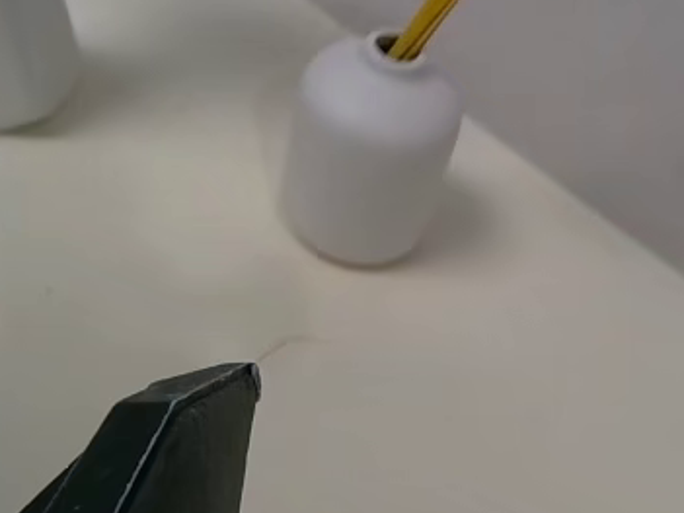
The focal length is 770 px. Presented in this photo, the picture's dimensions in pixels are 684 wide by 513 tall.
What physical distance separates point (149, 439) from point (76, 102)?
353mm

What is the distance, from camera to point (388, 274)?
0.365 metres

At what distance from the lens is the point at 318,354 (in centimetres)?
32.6

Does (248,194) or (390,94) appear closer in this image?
(390,94)

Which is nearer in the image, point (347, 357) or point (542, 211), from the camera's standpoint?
point (347, 357)

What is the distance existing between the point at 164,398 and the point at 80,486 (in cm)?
1.4

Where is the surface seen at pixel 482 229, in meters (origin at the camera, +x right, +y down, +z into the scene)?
(0.074, -0.014, 0.402)

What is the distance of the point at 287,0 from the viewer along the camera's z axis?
0.503 m

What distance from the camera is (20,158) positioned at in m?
0.362

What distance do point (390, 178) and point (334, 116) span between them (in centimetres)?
3.4

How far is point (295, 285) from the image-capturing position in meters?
0.348

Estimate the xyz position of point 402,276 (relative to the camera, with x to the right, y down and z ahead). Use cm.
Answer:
(2.9, 0.9, 36.7)

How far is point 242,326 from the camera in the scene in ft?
1.073

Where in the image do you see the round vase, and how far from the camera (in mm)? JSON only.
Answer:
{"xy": [373, 145], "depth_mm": 308}

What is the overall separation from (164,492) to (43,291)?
26.7cm

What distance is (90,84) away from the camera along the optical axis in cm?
40.6

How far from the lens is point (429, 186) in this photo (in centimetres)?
33.0
